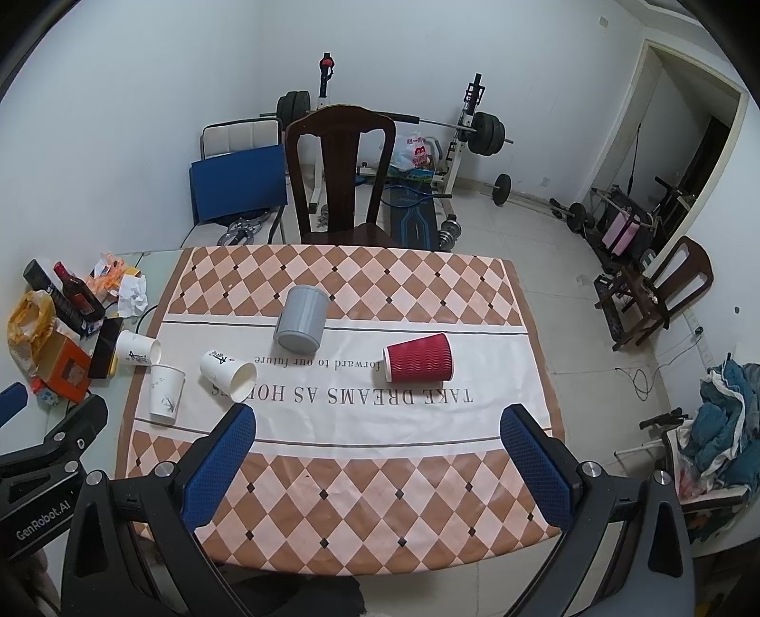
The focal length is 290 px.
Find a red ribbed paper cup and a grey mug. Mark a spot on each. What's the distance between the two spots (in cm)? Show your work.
Red ribbed paper cup: at (417, 358), depth ≈ 47.3 cm
Grey mug: at (302, 319), depth ≈ 48.1 cm
Gap in the image plane ≈ 20.1 cm
Depth gap = 48.1 - 47.3 = 0.8 cm
Straight-line distance = √(gap in the image plane² + depth gap²) = √(20.1² + 0.8²) = 20.1 cm
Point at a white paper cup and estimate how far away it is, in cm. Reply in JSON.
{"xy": [227, 375], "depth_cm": 42.0}
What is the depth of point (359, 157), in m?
2.062
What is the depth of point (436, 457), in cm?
45.0
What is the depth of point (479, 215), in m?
2.158
